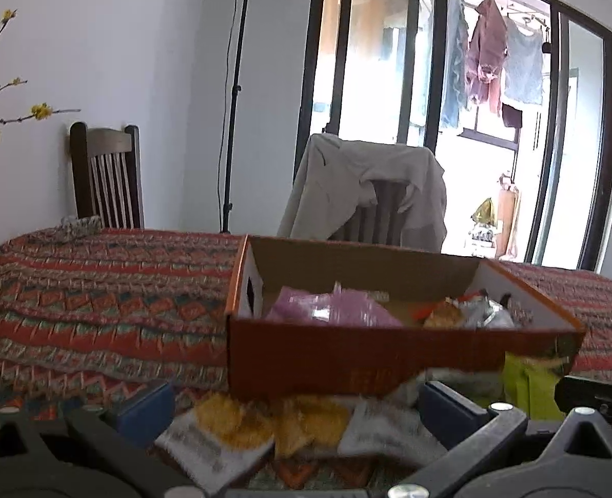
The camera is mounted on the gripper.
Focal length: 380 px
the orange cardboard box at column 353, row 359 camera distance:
0.260 metres
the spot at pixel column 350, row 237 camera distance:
1.303 metres
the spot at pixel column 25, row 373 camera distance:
0.242 metres
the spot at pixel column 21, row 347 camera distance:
0.275 metres
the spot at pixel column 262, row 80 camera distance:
1.827 metres
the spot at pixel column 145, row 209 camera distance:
1.367 metres
